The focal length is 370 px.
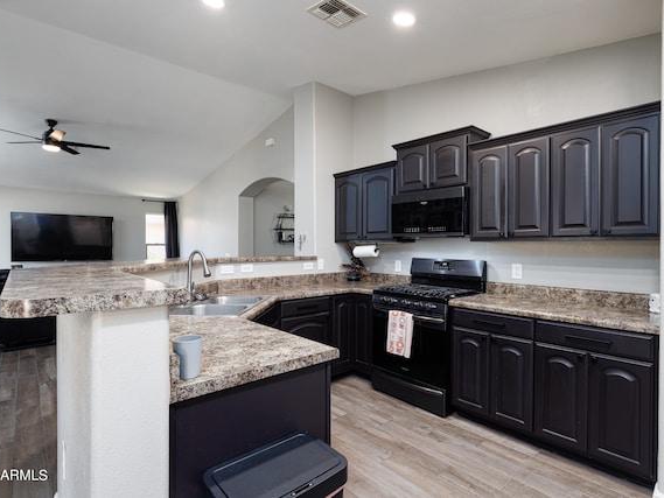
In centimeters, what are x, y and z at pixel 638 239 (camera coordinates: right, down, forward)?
(176, -5, 212)

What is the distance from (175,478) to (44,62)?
437 centimetres

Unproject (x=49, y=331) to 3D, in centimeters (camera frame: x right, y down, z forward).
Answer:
(-360, 106, 482)

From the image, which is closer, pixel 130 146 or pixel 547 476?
pixel 547 476

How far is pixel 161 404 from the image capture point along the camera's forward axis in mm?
913

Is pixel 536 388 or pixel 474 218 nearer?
pixel 536 388

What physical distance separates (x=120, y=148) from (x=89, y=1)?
3404 mm

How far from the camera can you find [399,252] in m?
3.89

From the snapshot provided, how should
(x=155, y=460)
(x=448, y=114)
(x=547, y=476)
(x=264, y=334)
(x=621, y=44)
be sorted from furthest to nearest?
1. (x=448, y=114)
2. (x=621, y=44)
3. (x=547, y=476)
4. (x=264, y=334)
5. (x=155, y=460)

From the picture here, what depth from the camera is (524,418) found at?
7.67ft

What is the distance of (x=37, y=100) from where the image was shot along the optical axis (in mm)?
4306

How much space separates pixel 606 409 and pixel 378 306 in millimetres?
1652

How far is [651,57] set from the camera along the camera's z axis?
2340 mm

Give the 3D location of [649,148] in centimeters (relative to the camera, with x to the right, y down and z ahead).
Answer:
(177, -56, 206)

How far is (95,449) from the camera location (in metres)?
0.84

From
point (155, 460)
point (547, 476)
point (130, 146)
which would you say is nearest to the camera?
point (155, 460)

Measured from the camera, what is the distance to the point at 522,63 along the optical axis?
2949mm

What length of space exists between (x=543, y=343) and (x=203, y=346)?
1.98 metres

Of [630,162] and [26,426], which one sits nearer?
[630,162]

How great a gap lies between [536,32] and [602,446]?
2600mm

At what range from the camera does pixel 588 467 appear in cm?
214

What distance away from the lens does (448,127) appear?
3.45 meters

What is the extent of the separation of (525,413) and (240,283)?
2438 mm
